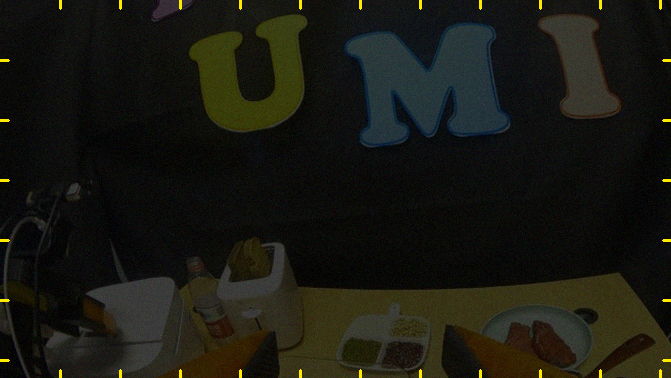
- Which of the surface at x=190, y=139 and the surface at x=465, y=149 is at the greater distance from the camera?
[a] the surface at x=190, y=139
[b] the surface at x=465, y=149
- a
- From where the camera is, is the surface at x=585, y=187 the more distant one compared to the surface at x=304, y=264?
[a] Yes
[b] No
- b
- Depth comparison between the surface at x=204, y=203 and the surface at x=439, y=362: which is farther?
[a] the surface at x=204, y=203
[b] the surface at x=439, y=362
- a
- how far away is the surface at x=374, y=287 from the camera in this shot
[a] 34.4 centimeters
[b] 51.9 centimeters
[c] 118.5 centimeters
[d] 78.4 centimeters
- d
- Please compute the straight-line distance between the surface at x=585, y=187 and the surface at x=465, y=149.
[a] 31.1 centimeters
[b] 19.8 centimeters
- a
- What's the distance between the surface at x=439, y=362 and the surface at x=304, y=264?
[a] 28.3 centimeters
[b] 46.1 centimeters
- b
